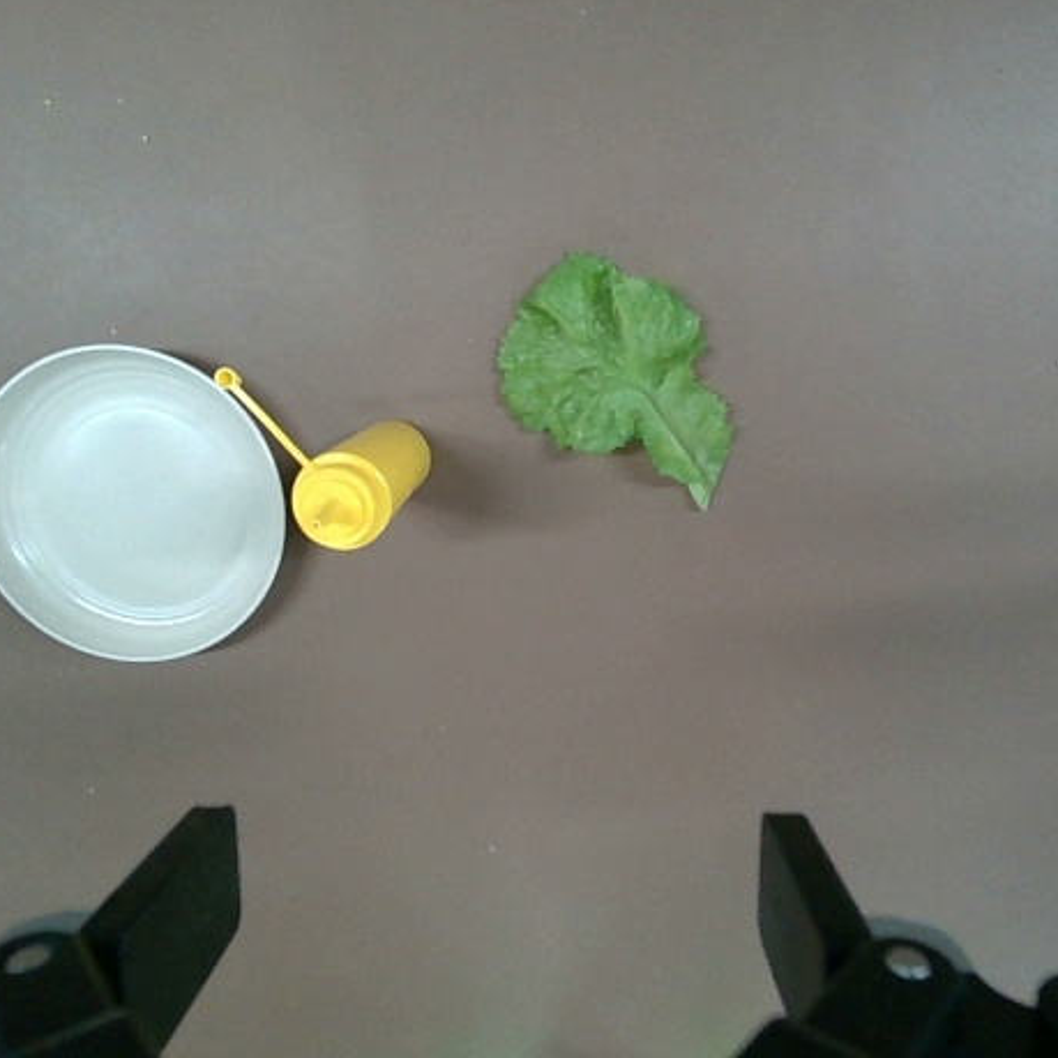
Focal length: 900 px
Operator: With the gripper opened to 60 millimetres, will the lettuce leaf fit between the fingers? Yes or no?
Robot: No
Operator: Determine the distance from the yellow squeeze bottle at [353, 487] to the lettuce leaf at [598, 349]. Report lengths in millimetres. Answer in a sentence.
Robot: I get 191 millimetres.
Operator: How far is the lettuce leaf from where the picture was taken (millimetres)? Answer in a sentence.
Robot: It's about 533 millimetres away.
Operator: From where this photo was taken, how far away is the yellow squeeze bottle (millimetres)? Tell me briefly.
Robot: Close to 409 millimetres.
